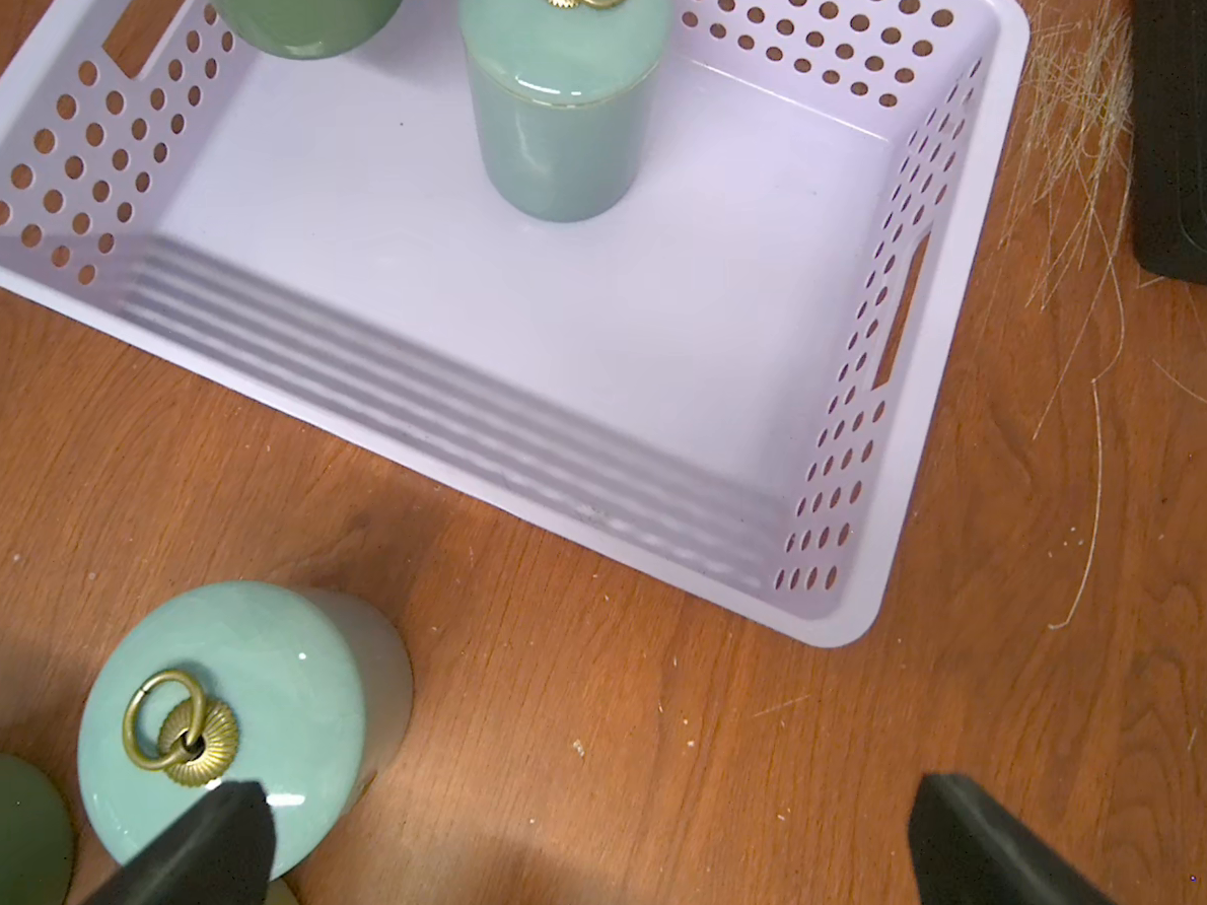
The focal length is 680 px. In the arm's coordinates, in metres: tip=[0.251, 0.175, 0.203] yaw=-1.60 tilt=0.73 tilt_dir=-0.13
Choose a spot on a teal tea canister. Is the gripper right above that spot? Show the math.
Teal tea canister: at (563, 1)
Going straight down, the gripper lands at: (560, 694)
Offset right in the image ≈ -0.006 m
Offset up in the image ≈ 0.224 m
Image right, in the arm's axes = (cos(yaw), sin(yaw)) = (cos(-1.60), sin(-1.60)) = (-0.029, -1.000)
Image up, in the arm's axes = (-sin(yaw), cos(yaw)) = (1.000, -0.029)
Move = offset right × image right + offset up × image up = -0.006 × (-0.029, -1.000) + 0.224 × (1.000, -0.029) = (0.224, 0.000) m
Target = tip + move = (0.251, 0.175) + (0.224, 0.000) = (0.475, 0.175) m
Distance to move = √(0.224² + 0.000²) = 0.224 m
Lined up (within 0.02 m)? 0.224 ≥ 0.02, so no
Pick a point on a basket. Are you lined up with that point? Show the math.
Basket: at (664, 373)
Going straight down, the gripper lands at: (560, 694)
Offset right in the image ≈ 0.045 m
Offset up in the image ≈ 0.129 m
Image right, in the arm's axes = (cos(yaw), sin(yaw)) = (cos(-1.60), sin(-1.60)) = (-0.029, -1.000)
Image up, in the arm's axes = (-sin(yaw), cos(yaw)) = (1.000, -0.029)
Move = offset right × image right + offset up × image up = 0.045 × (-0.029, -1.000) + 0.129 × (1.000, -0.029) = (0.128, -0.049) m
Target = tip + move = (0.251, 0.175) + (0.128, -0.049) = (0.379, 0.126) m
Distance to move = √(0.128² + (-0.049)²) = 0.137 m
Lined up (within 0.02 m)? 0.137 ≥ 0.02, so no
